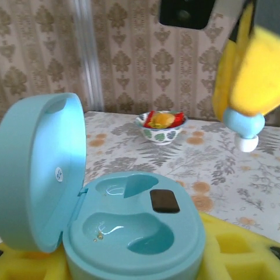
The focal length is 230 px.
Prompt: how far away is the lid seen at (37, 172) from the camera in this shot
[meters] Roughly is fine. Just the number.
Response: 0.06

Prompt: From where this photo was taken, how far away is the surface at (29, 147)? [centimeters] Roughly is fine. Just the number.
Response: 4

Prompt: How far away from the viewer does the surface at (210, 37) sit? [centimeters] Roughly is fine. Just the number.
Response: 61

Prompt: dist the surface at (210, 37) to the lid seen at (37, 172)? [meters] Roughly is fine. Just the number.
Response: 0.65

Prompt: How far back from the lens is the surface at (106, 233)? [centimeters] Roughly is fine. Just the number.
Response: 6

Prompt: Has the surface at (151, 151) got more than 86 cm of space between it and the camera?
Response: Nope.

